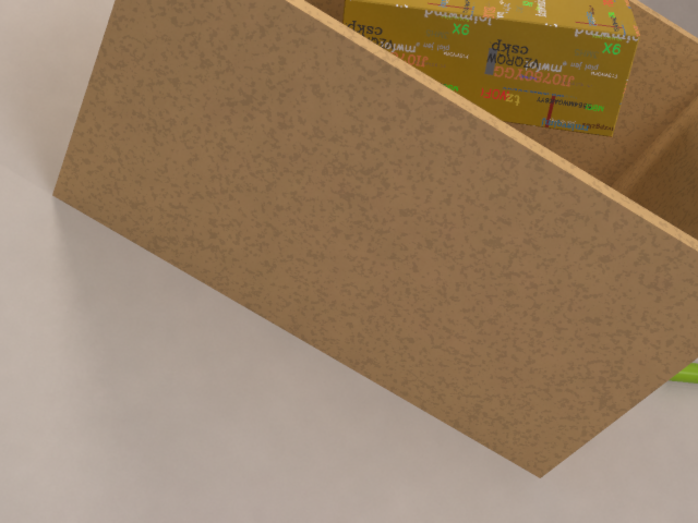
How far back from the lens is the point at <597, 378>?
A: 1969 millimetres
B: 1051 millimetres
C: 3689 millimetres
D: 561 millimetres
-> D
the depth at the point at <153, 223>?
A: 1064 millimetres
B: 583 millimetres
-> B
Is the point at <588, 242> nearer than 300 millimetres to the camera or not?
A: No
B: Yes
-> A
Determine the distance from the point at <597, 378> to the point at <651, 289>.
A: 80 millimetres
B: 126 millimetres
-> A
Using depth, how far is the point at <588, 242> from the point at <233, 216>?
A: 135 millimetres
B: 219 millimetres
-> B
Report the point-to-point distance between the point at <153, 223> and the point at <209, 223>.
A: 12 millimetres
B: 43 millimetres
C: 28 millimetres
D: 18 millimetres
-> B
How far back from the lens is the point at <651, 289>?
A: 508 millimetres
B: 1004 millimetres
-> A
